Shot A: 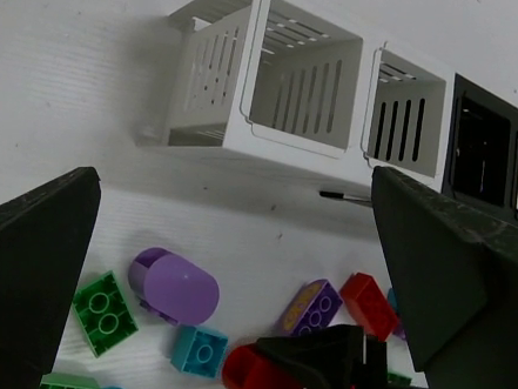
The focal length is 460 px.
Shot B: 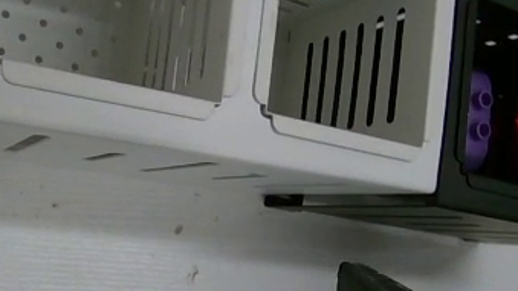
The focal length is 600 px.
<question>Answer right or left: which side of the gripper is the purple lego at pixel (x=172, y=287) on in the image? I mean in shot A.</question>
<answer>left</answer>
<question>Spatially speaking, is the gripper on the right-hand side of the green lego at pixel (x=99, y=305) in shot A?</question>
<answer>yes</answer>
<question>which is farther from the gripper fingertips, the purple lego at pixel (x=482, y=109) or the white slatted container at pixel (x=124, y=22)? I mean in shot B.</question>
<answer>the purple lego</answer>
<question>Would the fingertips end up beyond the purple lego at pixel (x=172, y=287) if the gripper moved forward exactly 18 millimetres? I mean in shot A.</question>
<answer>no</answer>
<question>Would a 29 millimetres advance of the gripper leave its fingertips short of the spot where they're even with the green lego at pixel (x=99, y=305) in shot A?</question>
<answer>no</answer>
